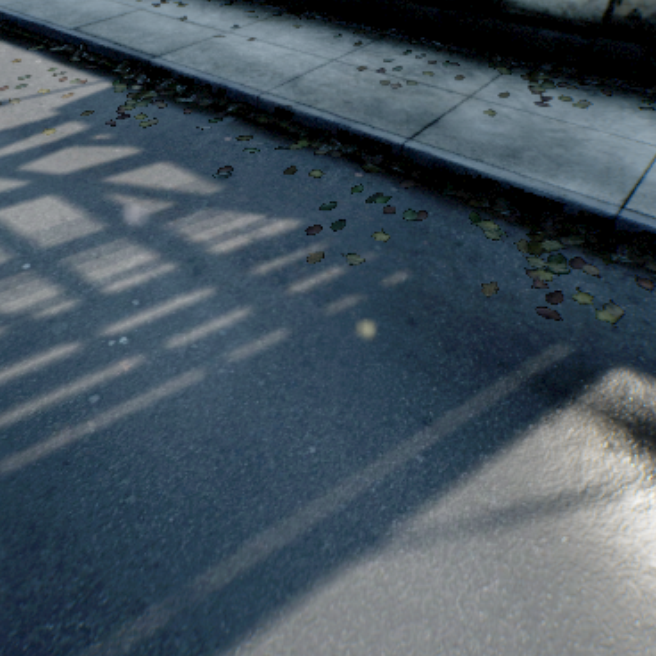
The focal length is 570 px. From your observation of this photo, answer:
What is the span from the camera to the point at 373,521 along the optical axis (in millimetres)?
2953

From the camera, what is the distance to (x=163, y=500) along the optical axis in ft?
9.58

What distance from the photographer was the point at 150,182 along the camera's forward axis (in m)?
5.08

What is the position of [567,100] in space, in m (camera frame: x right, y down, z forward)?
(2.56, -2.49, 6.29)

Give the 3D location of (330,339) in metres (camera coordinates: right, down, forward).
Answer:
(0.00, 0.06, 3.81)

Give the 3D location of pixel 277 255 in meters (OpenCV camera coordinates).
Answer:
(-0.42, -0.58, 4.42)

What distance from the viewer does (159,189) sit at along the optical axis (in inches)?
197

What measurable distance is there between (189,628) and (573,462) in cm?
213

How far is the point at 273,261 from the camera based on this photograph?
4366mm

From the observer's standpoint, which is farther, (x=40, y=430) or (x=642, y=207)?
(x=642, y=207)

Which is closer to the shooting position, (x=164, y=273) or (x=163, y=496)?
(x=163, y=496)

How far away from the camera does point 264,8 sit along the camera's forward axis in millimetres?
8632

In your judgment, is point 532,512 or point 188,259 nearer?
point 532,512

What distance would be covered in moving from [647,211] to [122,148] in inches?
188

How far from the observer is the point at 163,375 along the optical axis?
3.49m

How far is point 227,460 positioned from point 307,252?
76.1 inches

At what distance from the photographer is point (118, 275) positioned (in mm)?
4123

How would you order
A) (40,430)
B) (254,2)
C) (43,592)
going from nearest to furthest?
(43,592), (40,430), (254,2)

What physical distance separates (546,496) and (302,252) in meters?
2.37

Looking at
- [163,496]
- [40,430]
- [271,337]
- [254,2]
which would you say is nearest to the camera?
[163,496]

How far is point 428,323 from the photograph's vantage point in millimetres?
3991

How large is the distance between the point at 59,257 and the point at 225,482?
7.81ft

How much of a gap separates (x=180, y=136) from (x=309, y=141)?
1.37 meters
